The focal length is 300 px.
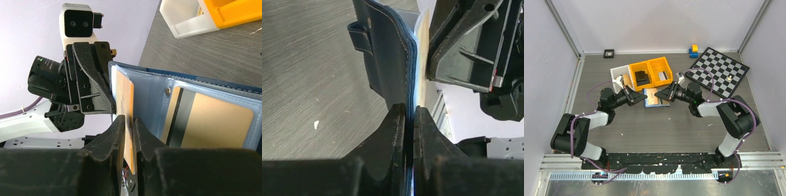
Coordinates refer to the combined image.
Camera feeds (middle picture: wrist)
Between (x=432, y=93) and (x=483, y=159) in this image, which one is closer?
(x=483, y=159)

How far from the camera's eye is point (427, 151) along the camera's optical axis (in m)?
0.09

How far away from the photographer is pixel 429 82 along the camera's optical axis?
0.76 m

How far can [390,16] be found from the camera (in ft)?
0.46

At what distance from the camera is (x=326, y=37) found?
36.5 centimetres

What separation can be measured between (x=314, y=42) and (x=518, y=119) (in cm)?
27.3

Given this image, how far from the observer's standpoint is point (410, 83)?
0.13 meters

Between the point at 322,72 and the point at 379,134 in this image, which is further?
the point at 322,72

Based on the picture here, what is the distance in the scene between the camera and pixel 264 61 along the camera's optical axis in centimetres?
27.2

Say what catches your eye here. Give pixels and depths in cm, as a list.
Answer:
- card holder (393,45): 14.3 cm

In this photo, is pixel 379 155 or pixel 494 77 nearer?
pixel 379 155

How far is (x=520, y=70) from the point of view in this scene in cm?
33.2

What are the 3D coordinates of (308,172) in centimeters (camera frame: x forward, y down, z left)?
(3.5, 0.8, 0.9)

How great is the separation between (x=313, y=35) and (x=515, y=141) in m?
0.39

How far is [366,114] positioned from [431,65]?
0.883 ft

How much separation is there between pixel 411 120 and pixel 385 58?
45 millimetres

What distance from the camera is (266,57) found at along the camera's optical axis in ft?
0.90

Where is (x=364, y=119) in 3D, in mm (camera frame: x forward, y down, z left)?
(431, 29, 40)
